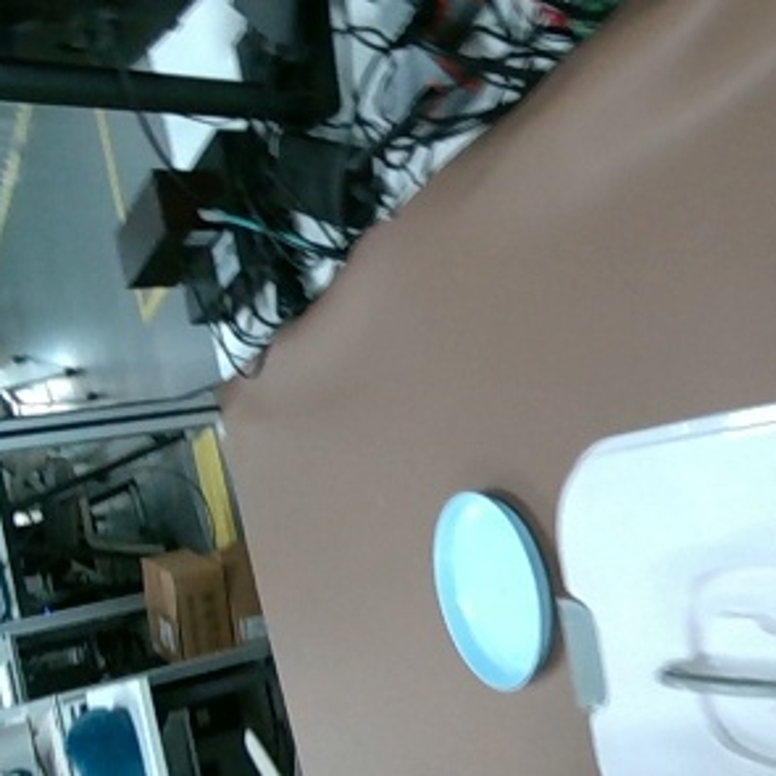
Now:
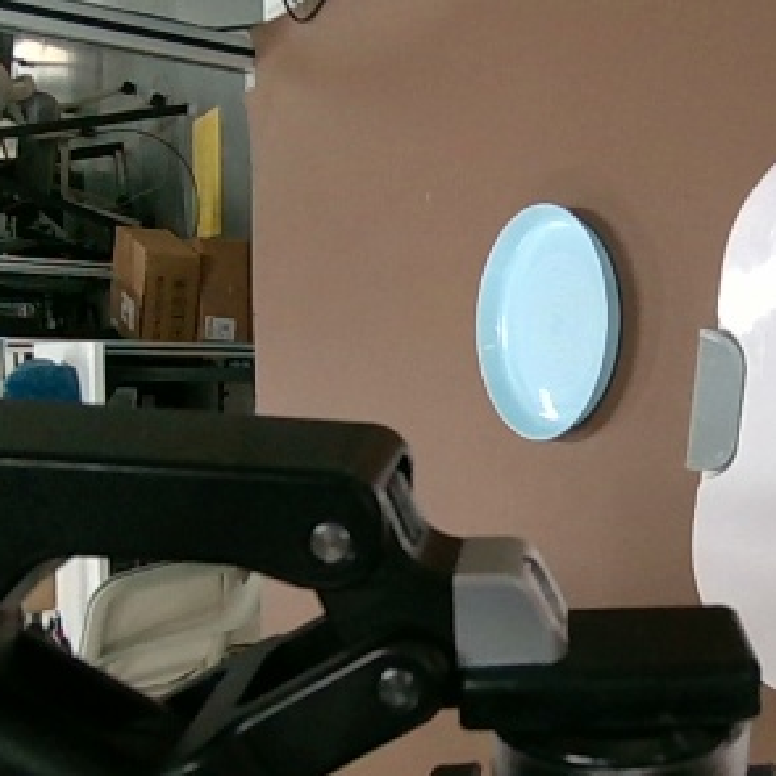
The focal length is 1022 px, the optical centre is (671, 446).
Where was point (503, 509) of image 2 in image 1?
[502, 752]
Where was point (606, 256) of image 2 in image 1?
[522, 525]
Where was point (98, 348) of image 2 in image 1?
[143, 683]
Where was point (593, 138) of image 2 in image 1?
[490, 430]
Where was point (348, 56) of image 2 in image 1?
[294, 396]
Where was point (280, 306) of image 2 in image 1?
[286, 615]
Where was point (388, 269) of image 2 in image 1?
[364, 566]
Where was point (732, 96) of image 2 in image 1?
[578, 381]
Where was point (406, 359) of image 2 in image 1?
[396, 639]
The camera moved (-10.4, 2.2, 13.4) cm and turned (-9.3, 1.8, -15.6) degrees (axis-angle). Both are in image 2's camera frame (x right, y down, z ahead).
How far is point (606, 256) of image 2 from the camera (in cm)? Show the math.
Match in image 1: (522, 525)
Lens distortion: small
Without the rotation = (522, 525) rotated by (9.3, -1.8, 15.6) degrees = (495, 313)
Parallax in x = 495 − 606 = -111 px
Pixels from centre = 495 − 671 = -176 px
Depth = (focal length × move right − pixels from centre × move ahead) ÷ parallax = (1022 × (-10.4) − (-176) × 13.4) ÷ (-111) = (-10628.8 − (-2358.4)) ÷ (-111) = -8270.4 ÷ (-111) = 74.5 cm
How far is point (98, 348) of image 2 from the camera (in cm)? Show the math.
Match in image 1: (143, 683)
Lens distortion: small
Without the rotation = (143, 683) rotated by (9.3, -1.8, 15.6) degrees = (87, 363)
Parallax in y = 363 − 348 = 15 px
Pixels from centre = 363 − 446 = -83 px
Depth = (focal length × move down − pixels from centre × move ahead) ÷ parallax = (1022 × 2.2 − (-83) × 13.4) ÷ 15 = (2248.4 − (-1112.2)) ÷ 15 = 3360.6 ÷ 15 = 224.0 cm
